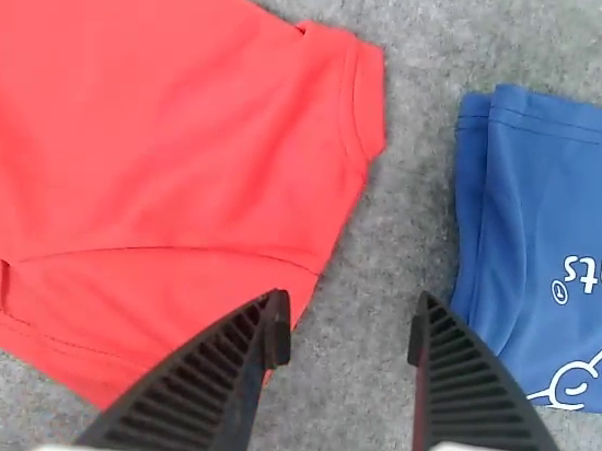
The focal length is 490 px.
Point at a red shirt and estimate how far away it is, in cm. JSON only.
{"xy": [173, 142], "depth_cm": 23.8}
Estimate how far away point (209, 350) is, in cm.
10.7
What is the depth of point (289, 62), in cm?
24.4
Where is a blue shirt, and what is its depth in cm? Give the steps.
Location: (559, 289)
Edges: (557, 97), (557, 407)
Span in the image = 407 - 97 = 310 px
Physical span ≈ 16.3 cm
Depth = focal length * physical span / span in the image = 490 * 16.3 / 310 = 25.8 cm
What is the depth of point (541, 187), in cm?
24.9
